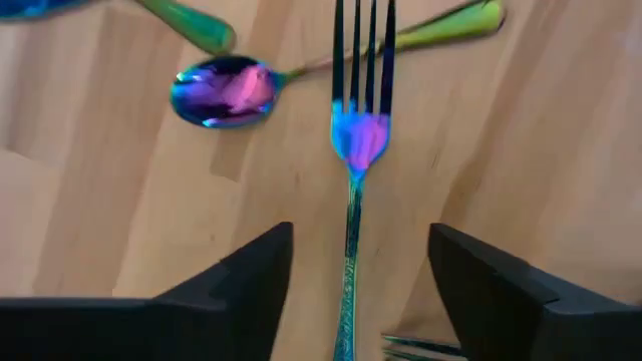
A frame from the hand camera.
Operator: Reading the image from right to left, which do you come to first, the fork at x=353, y=141 or the purple spoon at x=223, y=91?
Robot: the fork
Operator: In a mirror-image copy of this picture, where would the fork at x=353, y=141 be relative to the purple spoon at x=223, y=91: right or left?
Robot: left
